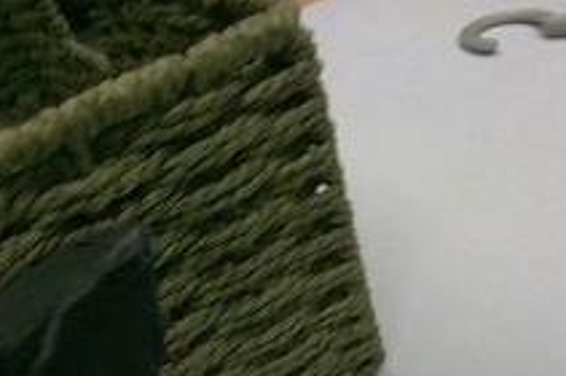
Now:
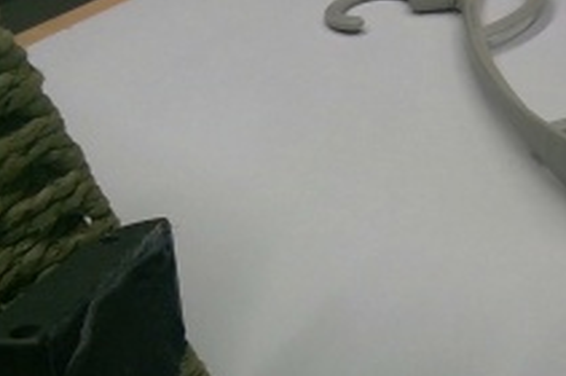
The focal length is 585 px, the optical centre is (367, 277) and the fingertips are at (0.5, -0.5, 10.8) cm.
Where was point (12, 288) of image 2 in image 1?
[267, 233]
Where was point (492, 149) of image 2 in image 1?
out of view
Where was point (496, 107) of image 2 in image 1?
out of view
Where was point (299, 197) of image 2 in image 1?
[444, 196]
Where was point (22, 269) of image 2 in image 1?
[278, 219]
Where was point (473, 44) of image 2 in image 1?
out of view
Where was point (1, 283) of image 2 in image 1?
[264, 227]
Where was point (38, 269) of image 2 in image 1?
[287, 220]
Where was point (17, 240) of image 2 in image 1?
[278, 194]
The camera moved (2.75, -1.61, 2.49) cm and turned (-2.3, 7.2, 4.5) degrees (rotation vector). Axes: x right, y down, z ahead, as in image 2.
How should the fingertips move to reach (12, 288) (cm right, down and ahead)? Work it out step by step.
Same point in image 1: (267, 233)
Lens distortion: small
With the camera's turn undone = (267, 233) rotated by (2.3, -7.2, -4.5) degrees = (185, 219)
Shift in x = 185 - 12 = 173 px
Pixels from centre = 185 - 367 = -182 px
Depth = (focal length · move right - pixels from centre · move ahead) / shift = (585 · 2.75 - (-182) · 2.49) / 173 = (1608.75 - (-453.18)) / 173 = 2061.93 / 173 = 11.9 cm
Right of the camera = (x - centre x) · depth / focal length = (12 - 367) · 11.9 / 585 = -7.2 cm
Down from the camera = (y - centre y) · depth / focal length = (288 - 277) · 11.9 / 585 = 0.2 cm
Offset = (right, down, depth) - fingertips = (-7.2, 0.2, 11.9) - (0.5, -0.5, 10.8) = (-7.7, 0.7, 1.1) cm
If I closed now, would that point be between the fingertips? no
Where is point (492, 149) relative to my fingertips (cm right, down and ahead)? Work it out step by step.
Same point in image 1: out of view, so can't triangulate
Depth ≈ 25.0 cm
Right of the camera = (x - centre x) · depth / focal length = (492 - 367) · 25.0 / 585 = 5.3 cm
Down from the camera = (y - centre y) · depth / focal length = (149 - 277) · 25.0 / 585 = -5.5 cm
Offset = (right, down, depth) - fingertips = (5.3, -5.5, 25.0) - (0.5, -0.5, 10.8) = (4.8, -5.0, 14.2) cm
If I closed now, would that point be between the fingertips? no
